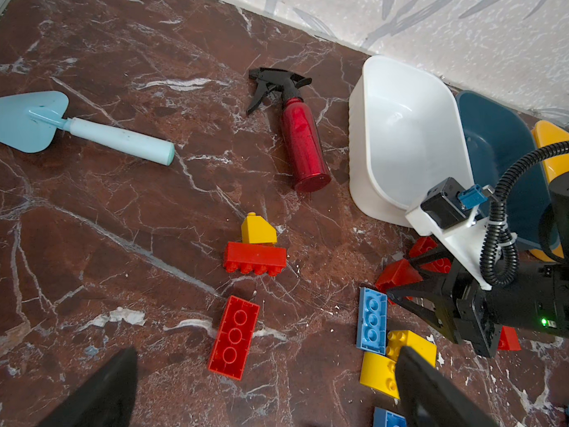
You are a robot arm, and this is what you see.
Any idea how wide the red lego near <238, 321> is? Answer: 3.3cm.
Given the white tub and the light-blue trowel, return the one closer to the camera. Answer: The light-blue trowel.
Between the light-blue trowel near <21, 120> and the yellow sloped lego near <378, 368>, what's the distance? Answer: 44.0cm.
